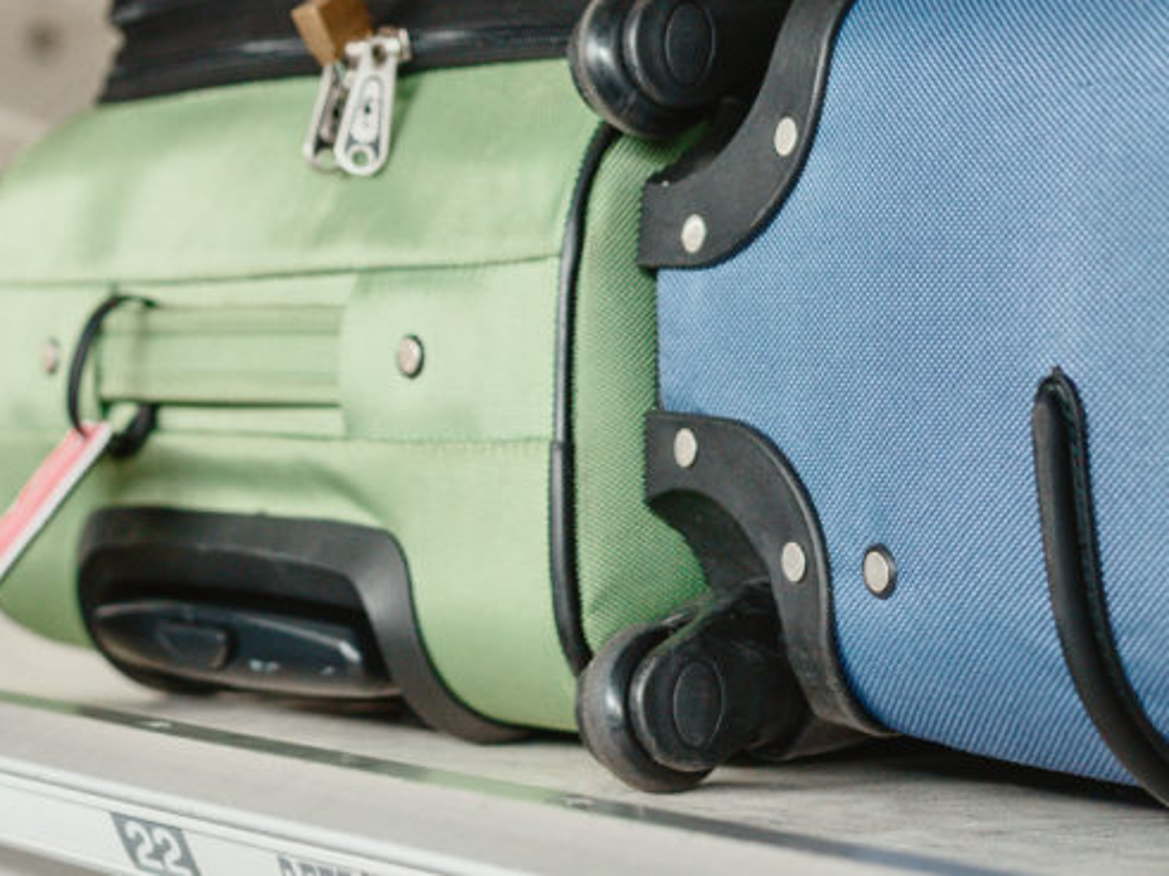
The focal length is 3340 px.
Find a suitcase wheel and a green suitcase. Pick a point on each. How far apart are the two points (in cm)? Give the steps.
Suitcase wheel: pixel (689, 693), depth ~ 112.8 cm
Green suitcase: pixel (374, 274), depth ~ 128.5 cm
Gap across the image ~ 17.4 cm
Depth gap = 128.5 - 112.8 = 15.7 cm
Total distance = sqrt(gap across the image**2 + depth gap**2) = sqrt(17.4**2 + 15.7**2) = 23.4 cm
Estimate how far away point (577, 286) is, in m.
1.19
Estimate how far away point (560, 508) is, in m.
1.19
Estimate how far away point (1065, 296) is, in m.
1.00
